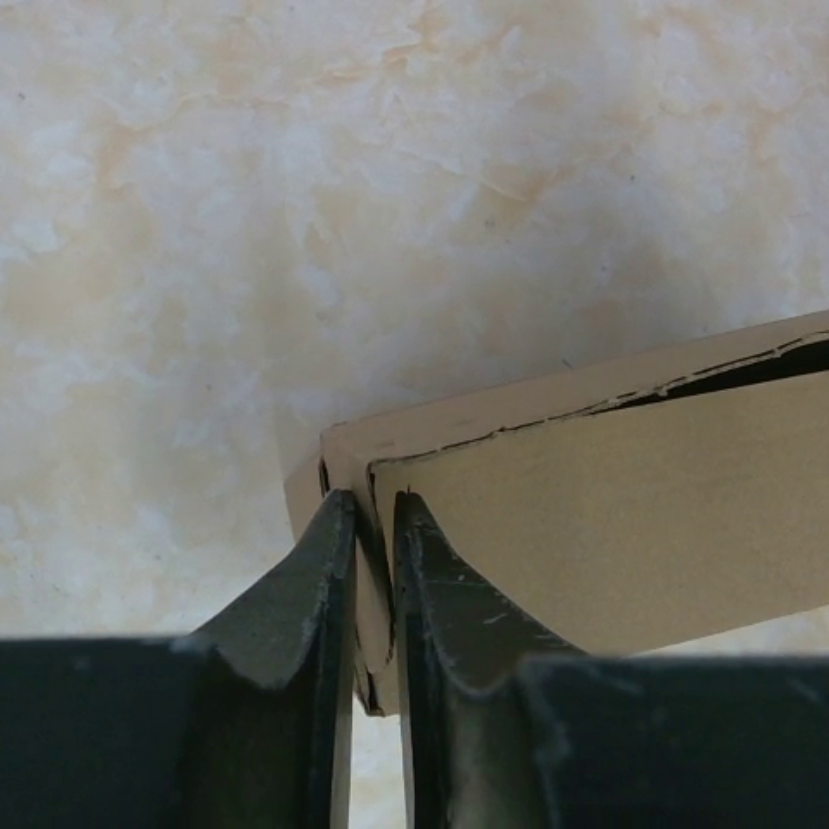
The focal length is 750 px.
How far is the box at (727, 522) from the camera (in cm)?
19.6
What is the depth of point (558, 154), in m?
0.394
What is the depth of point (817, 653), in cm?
39.7
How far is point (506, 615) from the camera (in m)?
0.087
